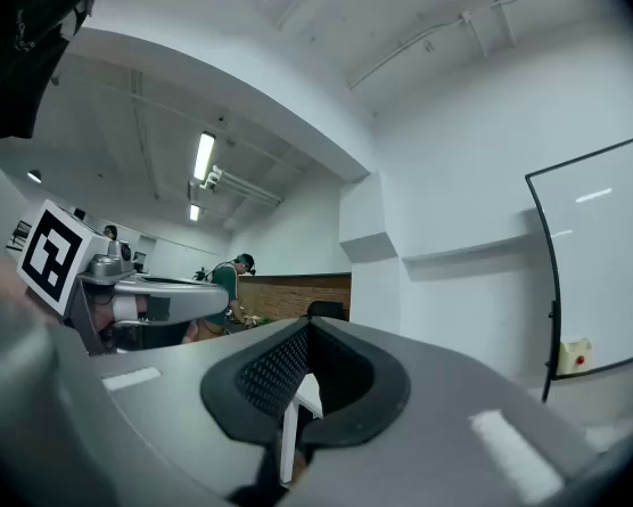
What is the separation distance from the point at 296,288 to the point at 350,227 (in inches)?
51.53

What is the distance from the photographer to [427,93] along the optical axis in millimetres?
1042

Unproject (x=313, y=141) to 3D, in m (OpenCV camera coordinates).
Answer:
(-0.014, -0.747, 1.009)

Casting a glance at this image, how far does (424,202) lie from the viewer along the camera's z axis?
1.051m

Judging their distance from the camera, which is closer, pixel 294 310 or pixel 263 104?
pixel 263 104

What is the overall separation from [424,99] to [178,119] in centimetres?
331.1

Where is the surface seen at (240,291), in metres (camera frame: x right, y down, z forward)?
(-1.926, 0.993, 4.164)

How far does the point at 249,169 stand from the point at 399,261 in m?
2.991

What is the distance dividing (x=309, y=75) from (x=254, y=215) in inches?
140.75

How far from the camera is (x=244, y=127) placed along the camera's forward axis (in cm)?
195.4

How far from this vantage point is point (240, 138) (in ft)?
6.352

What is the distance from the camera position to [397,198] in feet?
3.995

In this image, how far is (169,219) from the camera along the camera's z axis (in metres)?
4.387

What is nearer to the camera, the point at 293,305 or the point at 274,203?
the point at 293,305

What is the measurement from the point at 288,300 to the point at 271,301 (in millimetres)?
534

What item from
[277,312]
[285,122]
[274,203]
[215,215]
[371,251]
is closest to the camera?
[285,122]

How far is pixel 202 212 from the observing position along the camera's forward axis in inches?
167.09

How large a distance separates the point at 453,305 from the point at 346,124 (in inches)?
60.21

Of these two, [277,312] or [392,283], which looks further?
[277,312]

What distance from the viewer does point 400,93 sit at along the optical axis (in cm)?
127.0

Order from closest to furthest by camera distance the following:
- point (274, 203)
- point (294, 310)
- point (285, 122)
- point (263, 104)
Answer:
point (263, 104) → point (285, 122) → point (294, 310) → point (274, 203)

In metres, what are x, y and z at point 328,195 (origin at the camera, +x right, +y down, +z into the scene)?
(0.145, -0.684, 1.947)

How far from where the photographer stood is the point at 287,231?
2548 mm
